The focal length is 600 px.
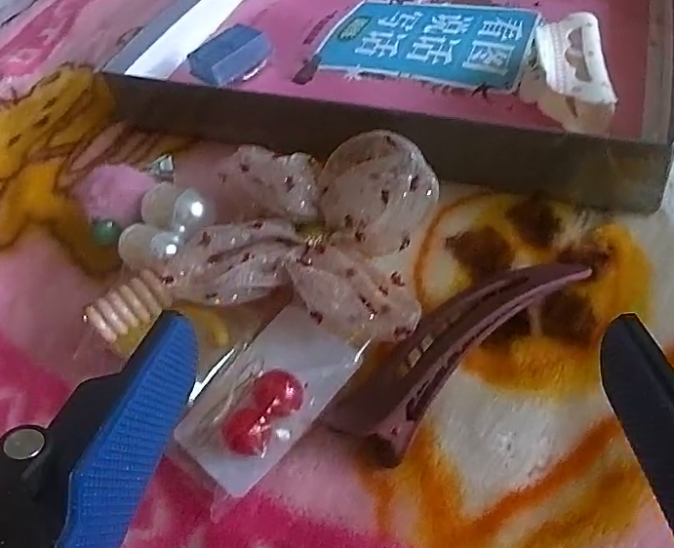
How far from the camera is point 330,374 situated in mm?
205

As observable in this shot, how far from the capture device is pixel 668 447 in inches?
3.22

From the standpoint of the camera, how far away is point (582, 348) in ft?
0.67

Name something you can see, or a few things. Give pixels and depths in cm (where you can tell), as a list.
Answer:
- clear-wrapped card (263, 408)
- curved maroon plastic hair clip (454, 354): 19.2 cm

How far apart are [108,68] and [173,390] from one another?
0.27m

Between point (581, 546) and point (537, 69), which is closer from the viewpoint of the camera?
point (581, 546)

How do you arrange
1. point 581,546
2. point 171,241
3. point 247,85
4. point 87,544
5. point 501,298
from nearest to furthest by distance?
point 87,544, point 581,546, point 501,298, point 171,241, point 247,85

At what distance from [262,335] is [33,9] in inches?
19.83

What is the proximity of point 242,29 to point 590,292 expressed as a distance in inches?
9.69

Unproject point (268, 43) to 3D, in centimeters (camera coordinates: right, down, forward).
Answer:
(-4.2, -13.3, 33.0)

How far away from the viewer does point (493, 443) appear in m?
0.20

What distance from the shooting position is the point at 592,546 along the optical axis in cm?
16.5

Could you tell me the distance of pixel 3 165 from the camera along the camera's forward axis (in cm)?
33.6

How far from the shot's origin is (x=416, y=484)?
194 millimetres

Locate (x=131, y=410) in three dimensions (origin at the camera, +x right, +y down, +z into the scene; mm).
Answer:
(-35, 24, 95)

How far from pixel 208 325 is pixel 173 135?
14.3 centimetres

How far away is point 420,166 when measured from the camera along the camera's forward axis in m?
0.22

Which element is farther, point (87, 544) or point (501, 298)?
point (501, 298)
